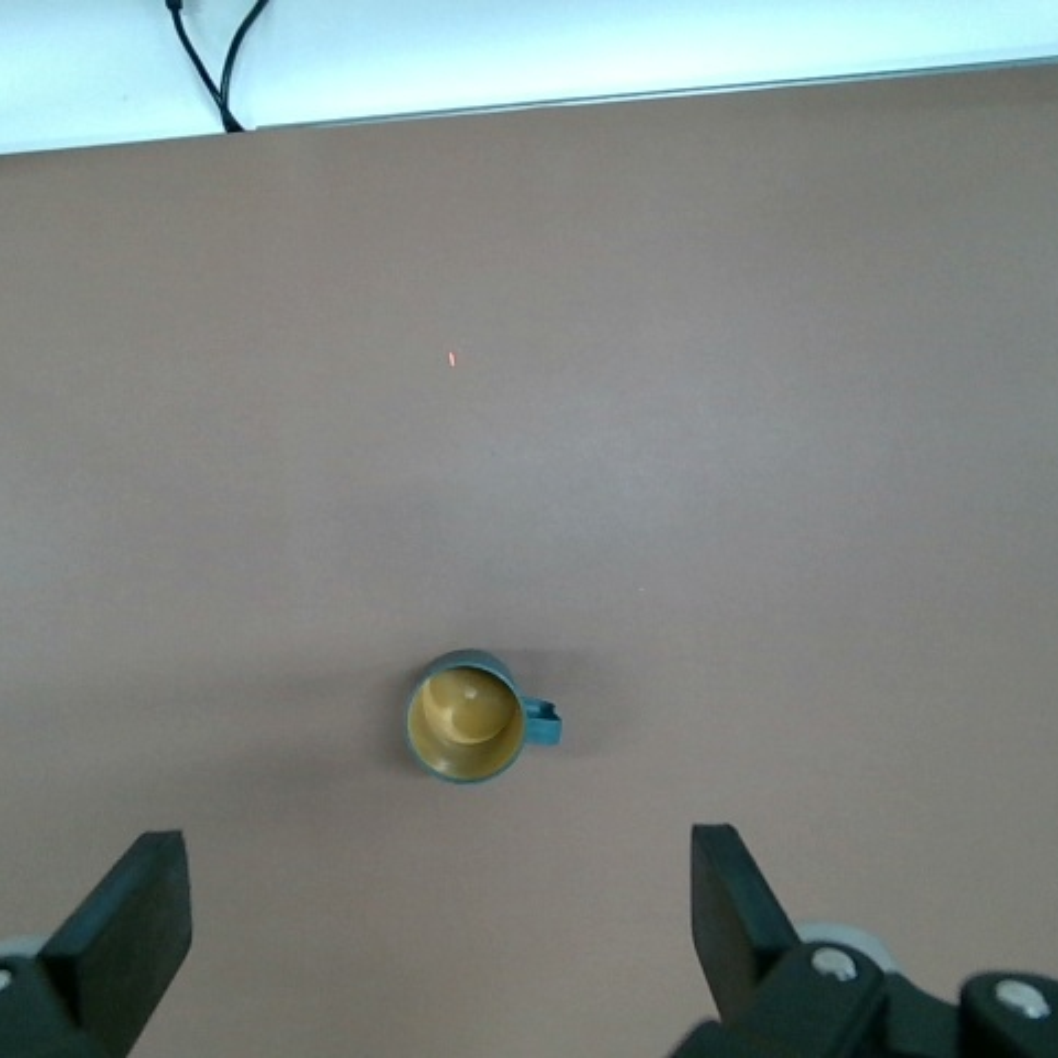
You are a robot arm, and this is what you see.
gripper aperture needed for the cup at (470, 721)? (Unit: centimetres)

9.0 centimeters

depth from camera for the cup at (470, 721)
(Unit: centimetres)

65.4 centimeters

